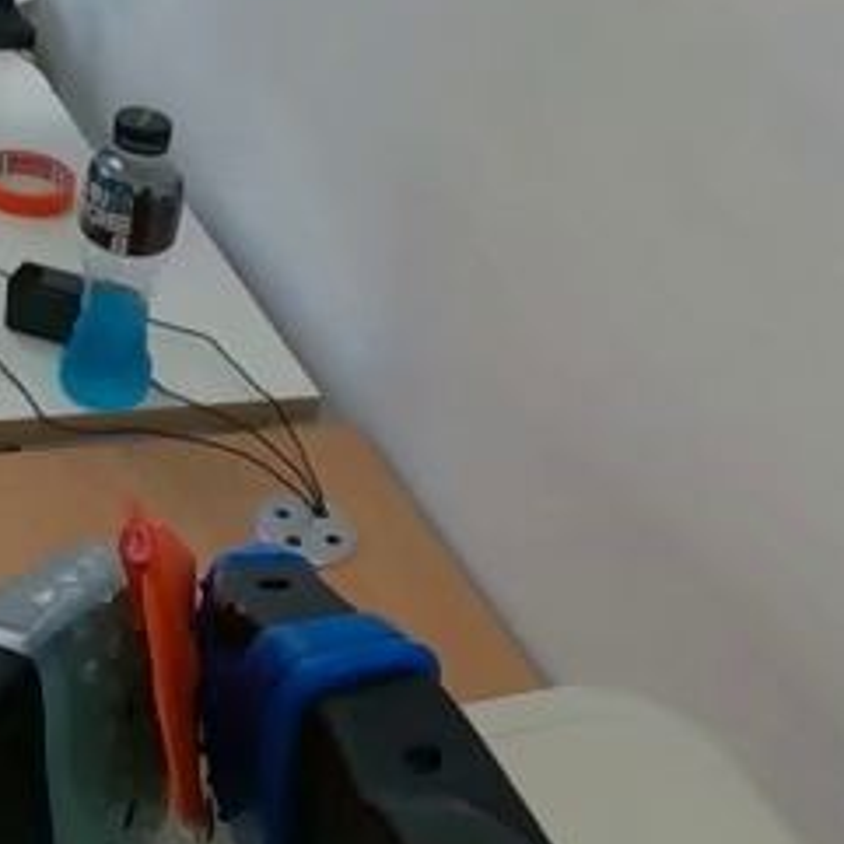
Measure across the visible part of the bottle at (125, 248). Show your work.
Actual size ~ 22.7 cm
Edges: (99, 409), (149, 108)
Apparent size = sqrt((149 - 99)**2 + (409 - 108)**2) = 305 px
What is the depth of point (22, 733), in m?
0.101
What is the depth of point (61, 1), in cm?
153.6
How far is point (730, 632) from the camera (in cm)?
77.3
